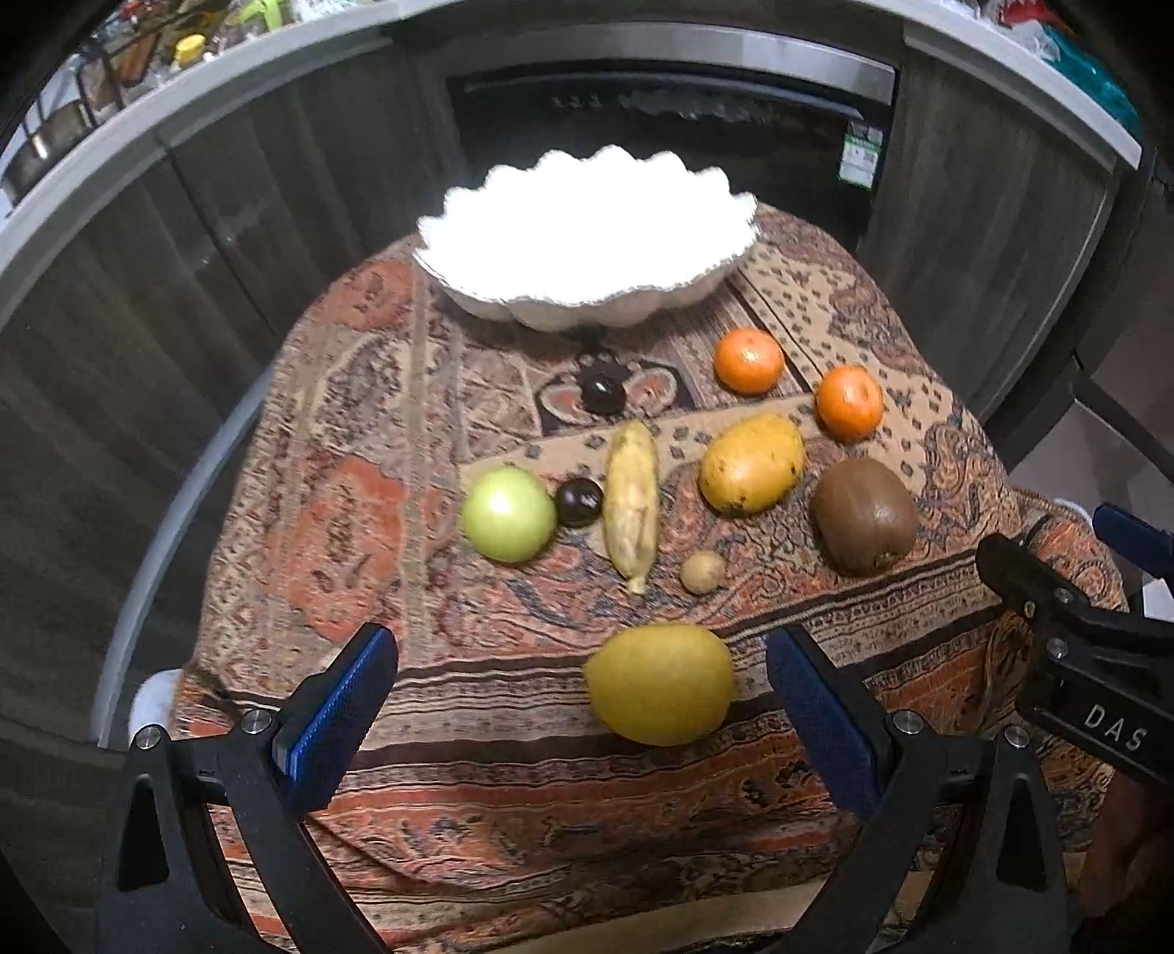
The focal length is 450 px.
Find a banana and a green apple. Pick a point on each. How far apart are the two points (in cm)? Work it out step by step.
Banana: pixel (633, 485), depth ≈ 23.1 cm
Green apple: pixel (507, 514), depth ≈ 21.6 cm
Difference across the image ≈ 6.4 cm
Depth difference = 23.1 - 21.6 = 1.5 cm
Straight-line distance = √(difference across the image² + depth difference²) = √(6.4² + 1.5²) = 6.6 cm
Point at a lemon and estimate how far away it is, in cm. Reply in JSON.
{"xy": [658, 680], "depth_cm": 16.4}
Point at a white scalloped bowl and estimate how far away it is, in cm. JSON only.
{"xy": [633, 253], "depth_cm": 28.2}
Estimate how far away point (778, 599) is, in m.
0.215
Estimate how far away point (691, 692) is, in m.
0.162
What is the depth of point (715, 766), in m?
0.178
